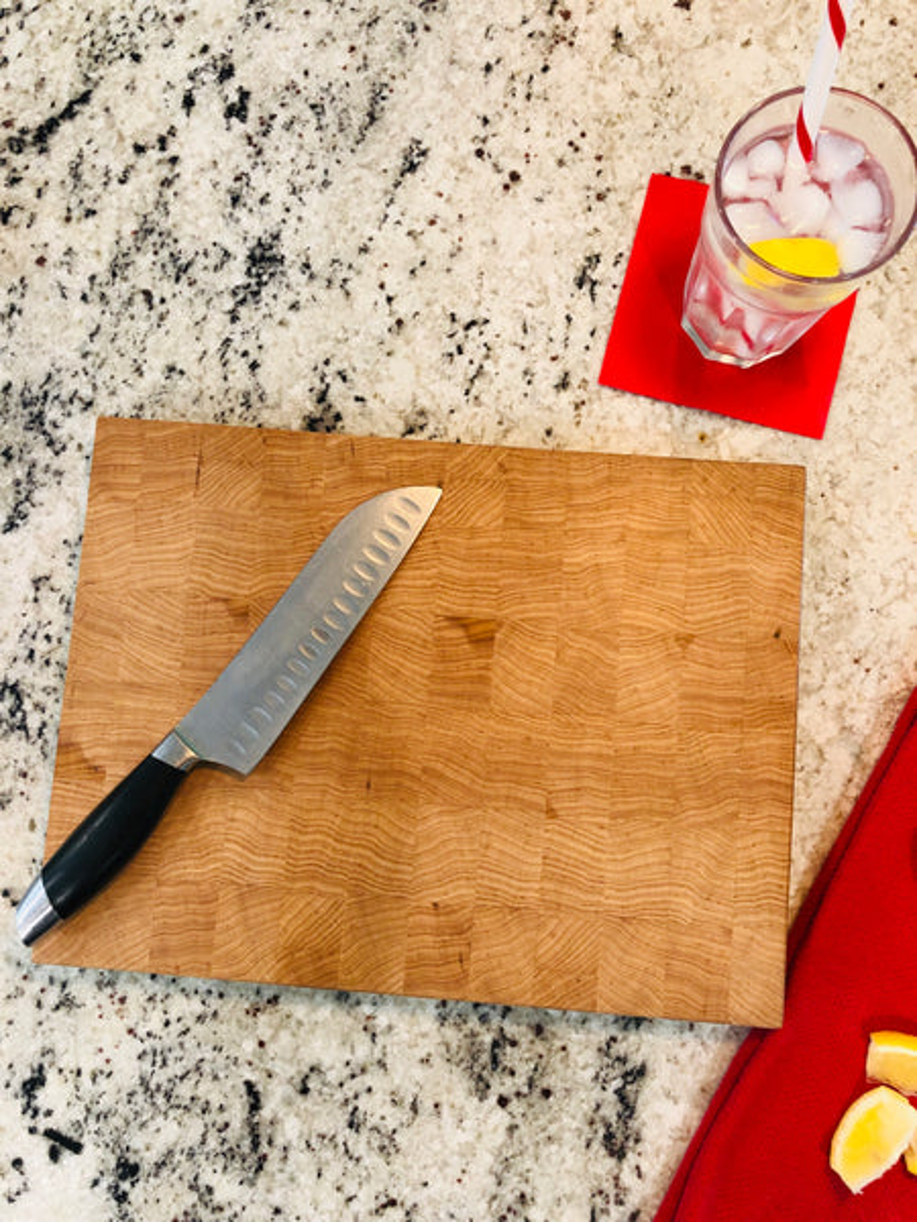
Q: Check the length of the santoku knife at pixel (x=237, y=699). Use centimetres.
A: 29.6 cm
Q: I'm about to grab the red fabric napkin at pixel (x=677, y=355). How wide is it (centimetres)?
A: 11.8 cm
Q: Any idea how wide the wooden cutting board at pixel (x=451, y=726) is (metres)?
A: 0.357 m
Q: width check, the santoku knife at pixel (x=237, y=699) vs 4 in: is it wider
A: no
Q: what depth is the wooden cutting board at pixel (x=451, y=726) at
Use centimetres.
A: 76.0 cm
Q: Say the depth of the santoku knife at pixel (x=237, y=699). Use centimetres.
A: 75.1 cm
